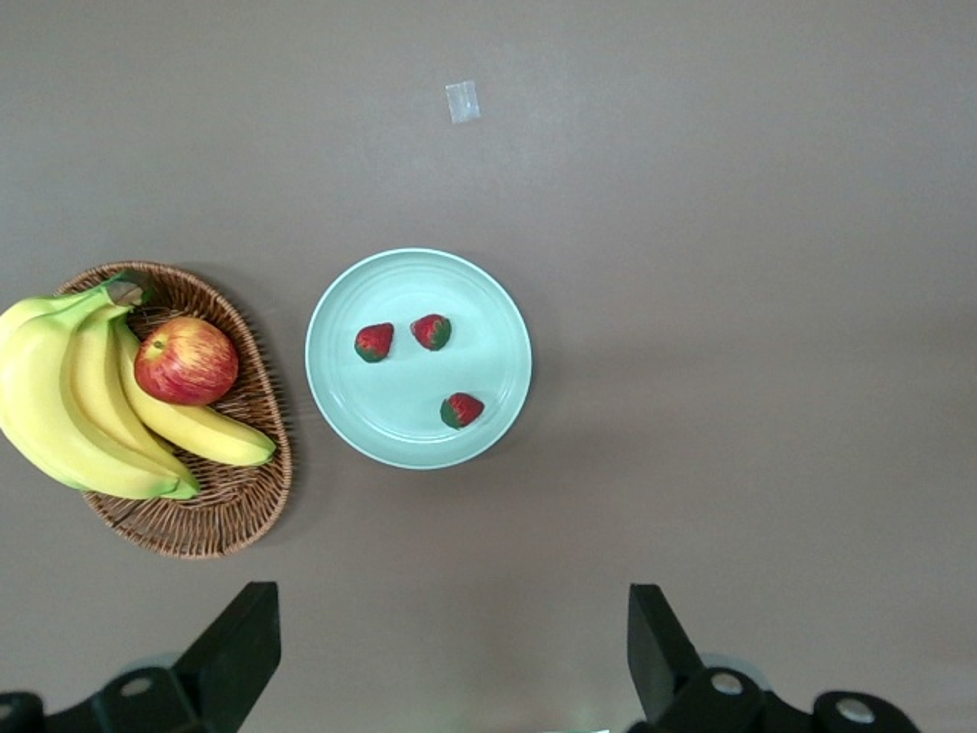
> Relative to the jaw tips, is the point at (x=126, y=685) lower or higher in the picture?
The point at (x=126, y=685) is lower in the picture.
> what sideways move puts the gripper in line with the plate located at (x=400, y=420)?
3.0 inches to the left, roughly.
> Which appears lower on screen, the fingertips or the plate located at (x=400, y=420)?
The fingertips are lower in the camera image.
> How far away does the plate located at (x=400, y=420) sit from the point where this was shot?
I'd say 21.6 inches.
